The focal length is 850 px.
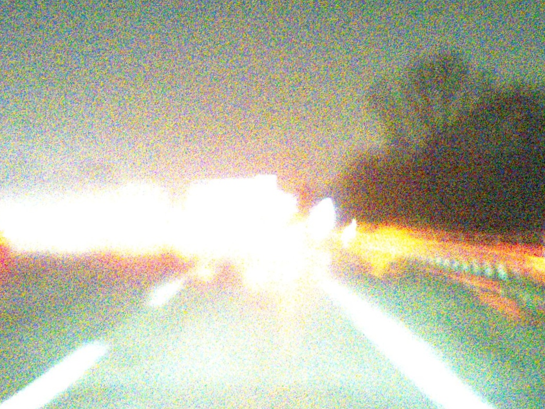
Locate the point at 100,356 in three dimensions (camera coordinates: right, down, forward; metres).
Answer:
(-1.98, 1.66, 9.70)

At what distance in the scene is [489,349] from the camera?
1057 cm

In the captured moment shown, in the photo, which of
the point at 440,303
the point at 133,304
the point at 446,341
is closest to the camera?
the point at 446,341

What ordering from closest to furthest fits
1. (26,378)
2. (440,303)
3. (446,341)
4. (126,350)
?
(26,378), (126,350), (446,341), (440,303)

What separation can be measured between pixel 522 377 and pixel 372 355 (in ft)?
6.07

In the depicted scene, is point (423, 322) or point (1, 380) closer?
point (1, 380)

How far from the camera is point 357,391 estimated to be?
795cm

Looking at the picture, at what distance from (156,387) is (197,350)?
2051 mm

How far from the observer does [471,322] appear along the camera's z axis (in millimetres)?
13772

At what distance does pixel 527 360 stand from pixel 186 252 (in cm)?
4227

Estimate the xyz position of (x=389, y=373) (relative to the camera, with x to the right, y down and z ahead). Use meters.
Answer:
(1.24, 1.70, 8.94)

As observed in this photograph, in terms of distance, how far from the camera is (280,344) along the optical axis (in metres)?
10.8

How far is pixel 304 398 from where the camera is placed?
7.49 meters

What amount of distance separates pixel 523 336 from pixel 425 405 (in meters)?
5.24

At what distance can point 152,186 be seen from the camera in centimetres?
5559

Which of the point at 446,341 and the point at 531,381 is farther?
the point at 446,341

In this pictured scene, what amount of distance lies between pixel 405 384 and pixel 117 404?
2.82 metres

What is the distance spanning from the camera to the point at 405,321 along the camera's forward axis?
13412 millimetres

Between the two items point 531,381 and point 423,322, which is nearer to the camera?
point 531,381

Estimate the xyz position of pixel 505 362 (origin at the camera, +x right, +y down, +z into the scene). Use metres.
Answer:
(2.67, 1.71, 9.62)

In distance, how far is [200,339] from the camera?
36.8 feet

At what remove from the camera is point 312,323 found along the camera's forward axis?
13296 millimetres

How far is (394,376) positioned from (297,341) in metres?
2.52
